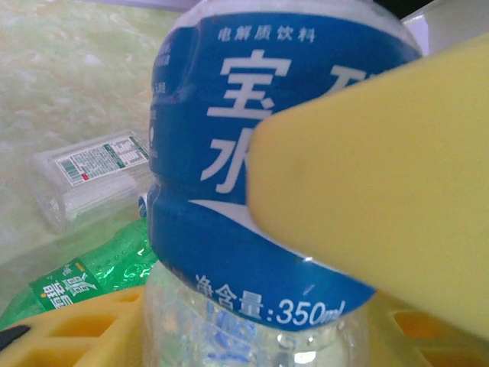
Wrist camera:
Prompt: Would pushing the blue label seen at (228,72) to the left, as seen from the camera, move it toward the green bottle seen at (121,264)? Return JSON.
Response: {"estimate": "yes"}

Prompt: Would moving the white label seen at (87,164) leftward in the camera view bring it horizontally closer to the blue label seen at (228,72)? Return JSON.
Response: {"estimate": "no"}

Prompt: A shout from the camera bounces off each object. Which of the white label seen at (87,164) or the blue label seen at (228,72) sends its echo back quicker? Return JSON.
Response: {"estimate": "the blue label"}

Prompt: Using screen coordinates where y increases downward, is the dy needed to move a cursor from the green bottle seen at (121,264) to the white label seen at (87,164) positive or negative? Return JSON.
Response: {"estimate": "negative"}

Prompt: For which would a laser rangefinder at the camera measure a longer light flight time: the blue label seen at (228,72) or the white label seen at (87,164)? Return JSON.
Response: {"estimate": "the white label"}

